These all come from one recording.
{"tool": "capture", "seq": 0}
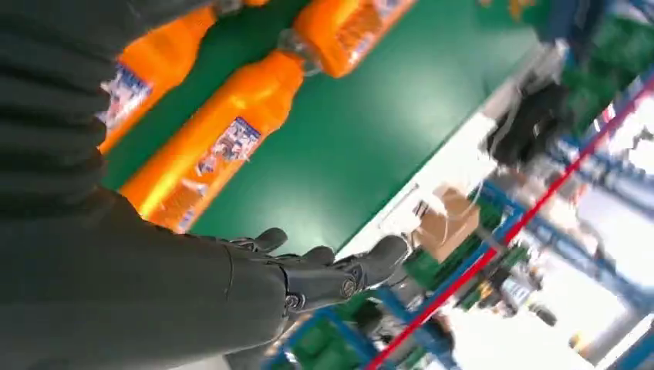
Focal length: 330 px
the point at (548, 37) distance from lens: 32.0 inches
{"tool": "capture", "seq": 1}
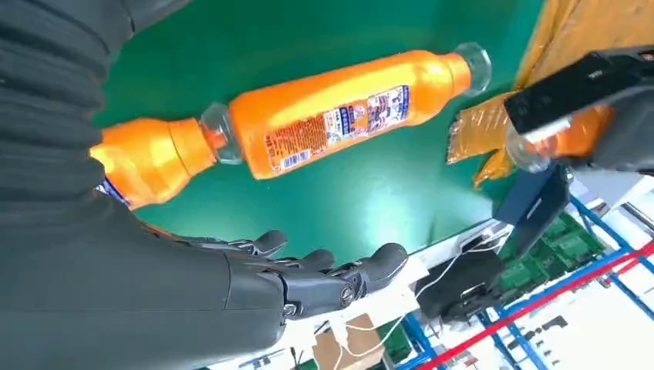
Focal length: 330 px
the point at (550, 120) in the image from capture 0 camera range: 39.9 inches
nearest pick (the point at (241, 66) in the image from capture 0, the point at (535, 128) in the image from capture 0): The point at (241, 66) in the image from capture 0
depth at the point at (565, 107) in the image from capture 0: 39.6 inches
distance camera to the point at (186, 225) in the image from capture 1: 17.6 inches
